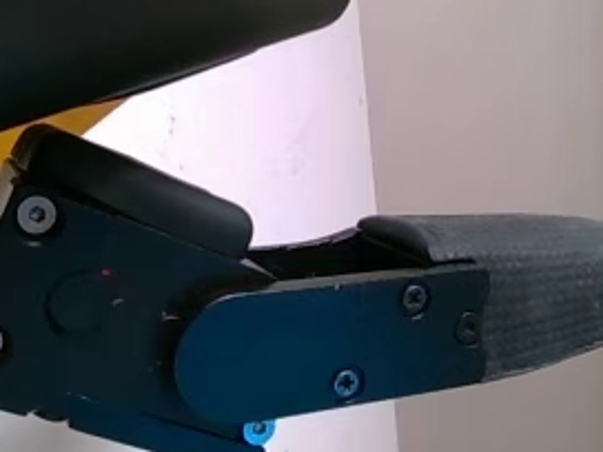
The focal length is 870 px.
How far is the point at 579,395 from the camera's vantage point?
2.257ft

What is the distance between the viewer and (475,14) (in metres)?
0.589

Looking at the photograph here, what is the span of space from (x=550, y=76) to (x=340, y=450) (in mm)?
288

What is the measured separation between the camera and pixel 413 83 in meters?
0.615

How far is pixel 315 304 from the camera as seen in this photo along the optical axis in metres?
0.083

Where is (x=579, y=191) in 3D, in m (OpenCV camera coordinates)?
(0.198, -0.025, 0.624)

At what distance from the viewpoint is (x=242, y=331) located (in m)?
0.082

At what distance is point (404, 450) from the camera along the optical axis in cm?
74.0

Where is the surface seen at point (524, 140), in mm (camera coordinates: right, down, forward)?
(157, -60, 617)

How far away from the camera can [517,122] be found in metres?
0.613

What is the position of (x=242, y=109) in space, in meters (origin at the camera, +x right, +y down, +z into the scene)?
(-0.027, -0.053, 0.395)

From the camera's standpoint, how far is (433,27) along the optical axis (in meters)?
0.598

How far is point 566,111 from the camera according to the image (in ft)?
1.976
